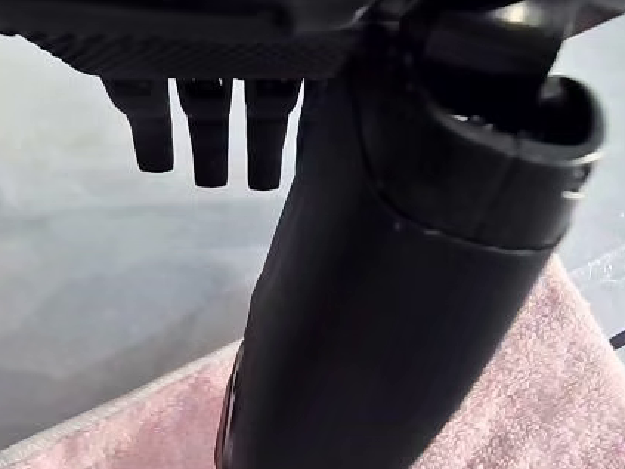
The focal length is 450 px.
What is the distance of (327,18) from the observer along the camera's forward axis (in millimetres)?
52

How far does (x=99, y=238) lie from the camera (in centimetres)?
24.0

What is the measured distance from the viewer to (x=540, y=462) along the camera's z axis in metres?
0.212

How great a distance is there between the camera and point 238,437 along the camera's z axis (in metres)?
0.082

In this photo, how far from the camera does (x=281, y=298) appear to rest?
2.60 inches

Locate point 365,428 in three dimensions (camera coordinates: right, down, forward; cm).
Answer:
(0.8, 2.8, 6.8)

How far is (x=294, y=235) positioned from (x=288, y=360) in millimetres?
18

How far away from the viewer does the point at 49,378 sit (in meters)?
0.219

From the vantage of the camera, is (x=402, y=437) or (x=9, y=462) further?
(x=9, y=462)

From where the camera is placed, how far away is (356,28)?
0.054m

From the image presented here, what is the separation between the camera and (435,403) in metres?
0.067

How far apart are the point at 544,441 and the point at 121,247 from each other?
22.6cm

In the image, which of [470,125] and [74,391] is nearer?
[470,125]

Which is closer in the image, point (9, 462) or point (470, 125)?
point (470, 125)

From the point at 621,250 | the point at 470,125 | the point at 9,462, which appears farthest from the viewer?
the point at 621,250

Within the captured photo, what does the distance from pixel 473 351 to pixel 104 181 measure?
0.236 meters

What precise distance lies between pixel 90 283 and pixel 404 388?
0.215 metres

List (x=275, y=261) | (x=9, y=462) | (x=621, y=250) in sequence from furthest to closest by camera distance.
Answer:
(x=621, y=250)
(x=9, y=462)
(x=275, y=261)

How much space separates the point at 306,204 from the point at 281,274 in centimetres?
1.2

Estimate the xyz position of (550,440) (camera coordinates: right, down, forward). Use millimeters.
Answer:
(106, 92, 215)

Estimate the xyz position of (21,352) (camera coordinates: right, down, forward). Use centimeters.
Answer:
(-14.8, 6.0, 22.1)

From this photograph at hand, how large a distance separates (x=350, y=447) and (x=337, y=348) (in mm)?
20

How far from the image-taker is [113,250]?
23.9 cm
